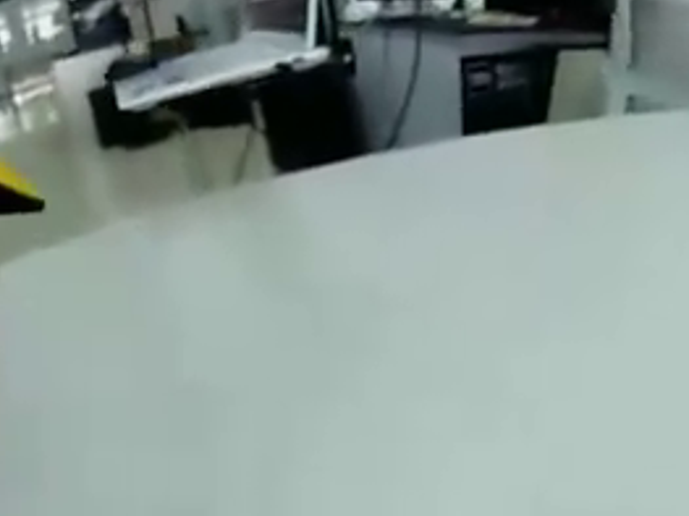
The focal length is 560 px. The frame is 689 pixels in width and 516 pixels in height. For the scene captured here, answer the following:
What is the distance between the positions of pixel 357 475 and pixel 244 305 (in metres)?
0.169

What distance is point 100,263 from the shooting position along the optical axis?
17.91 inches

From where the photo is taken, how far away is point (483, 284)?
1.289 ft

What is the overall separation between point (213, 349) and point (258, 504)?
125 millimetres

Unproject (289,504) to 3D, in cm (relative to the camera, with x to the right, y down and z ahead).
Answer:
(-2.3, 11.1, 23.3)

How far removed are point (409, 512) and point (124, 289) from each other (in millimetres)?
287

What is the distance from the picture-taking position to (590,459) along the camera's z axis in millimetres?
247

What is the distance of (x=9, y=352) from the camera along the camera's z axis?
13.46 inches

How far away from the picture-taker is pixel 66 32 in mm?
4436

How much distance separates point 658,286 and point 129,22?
3.931 meters

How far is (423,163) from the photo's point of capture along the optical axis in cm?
62.2

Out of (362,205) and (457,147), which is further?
(457,147)

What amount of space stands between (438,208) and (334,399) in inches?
10.53

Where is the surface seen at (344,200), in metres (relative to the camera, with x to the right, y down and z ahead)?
(0.001, -0.056, 0.538)

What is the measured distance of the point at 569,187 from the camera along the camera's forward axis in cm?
55.6

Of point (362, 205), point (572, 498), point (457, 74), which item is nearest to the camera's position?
point (572, 498)

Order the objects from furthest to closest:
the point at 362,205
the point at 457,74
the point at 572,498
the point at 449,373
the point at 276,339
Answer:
the point at 457,74
the point at 362,205
the point at 276,339
the point at 449,373
the point at 572,498

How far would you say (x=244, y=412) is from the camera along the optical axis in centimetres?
28.7

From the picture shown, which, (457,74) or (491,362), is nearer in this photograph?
(491,362)

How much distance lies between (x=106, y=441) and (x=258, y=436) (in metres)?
0.084

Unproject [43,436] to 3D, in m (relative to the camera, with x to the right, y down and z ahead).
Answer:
(-0.170, 0.100, 0.269)

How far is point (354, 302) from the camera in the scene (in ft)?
1.238

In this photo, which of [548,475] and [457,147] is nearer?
[548,475]
